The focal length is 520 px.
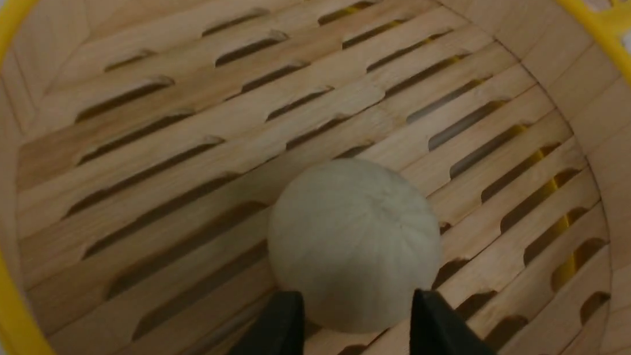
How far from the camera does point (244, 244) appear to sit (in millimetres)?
169

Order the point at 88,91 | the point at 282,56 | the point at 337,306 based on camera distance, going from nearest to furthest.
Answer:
the point at 337,306 → the point at 88,91 → the point at 282,56

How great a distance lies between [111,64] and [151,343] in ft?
0.33

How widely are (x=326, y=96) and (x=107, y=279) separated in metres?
0.10

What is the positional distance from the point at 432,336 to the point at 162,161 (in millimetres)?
115

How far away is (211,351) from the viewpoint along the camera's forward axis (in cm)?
15.1

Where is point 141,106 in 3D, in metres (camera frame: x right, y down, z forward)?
(-0.060, -0.025, 0.184)

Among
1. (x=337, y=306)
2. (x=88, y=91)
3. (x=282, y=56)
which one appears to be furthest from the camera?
(x=282, y=56)

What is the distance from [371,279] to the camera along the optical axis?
0.14 m

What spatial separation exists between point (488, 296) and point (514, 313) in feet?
0.03

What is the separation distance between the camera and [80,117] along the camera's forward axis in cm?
17.9

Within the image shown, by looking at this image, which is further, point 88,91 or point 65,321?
point 88,91

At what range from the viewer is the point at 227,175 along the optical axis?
182mm

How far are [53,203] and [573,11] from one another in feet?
0.67

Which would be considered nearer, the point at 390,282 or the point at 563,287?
the point at 390,282

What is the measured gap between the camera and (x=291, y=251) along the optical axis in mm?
145

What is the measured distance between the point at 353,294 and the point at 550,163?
0.385 ft

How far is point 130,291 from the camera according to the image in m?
0.15

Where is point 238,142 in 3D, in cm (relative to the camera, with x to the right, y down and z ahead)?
(-2.7, -1.2, 18.7)

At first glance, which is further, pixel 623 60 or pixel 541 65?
pixel 541 65

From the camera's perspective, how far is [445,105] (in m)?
0.22

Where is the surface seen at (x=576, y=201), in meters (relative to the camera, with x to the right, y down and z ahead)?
(0.105, 0.010, 0.206)

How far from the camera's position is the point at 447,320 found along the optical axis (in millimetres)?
97
